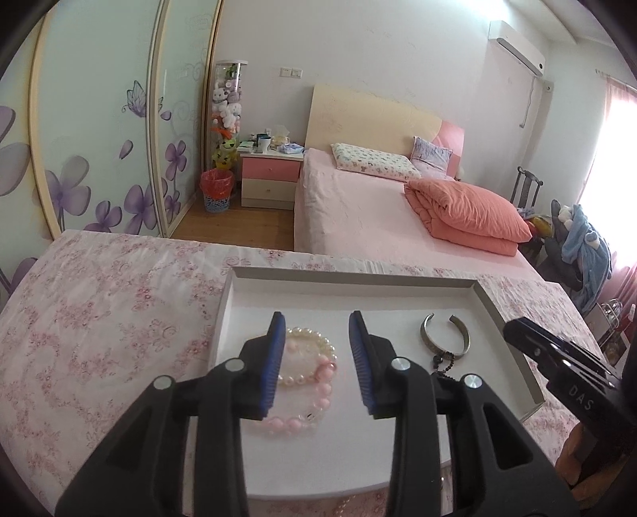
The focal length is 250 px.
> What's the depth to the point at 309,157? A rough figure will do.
1.71 m
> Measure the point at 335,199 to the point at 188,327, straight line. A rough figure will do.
1.11 m
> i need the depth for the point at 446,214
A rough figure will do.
1.00 m
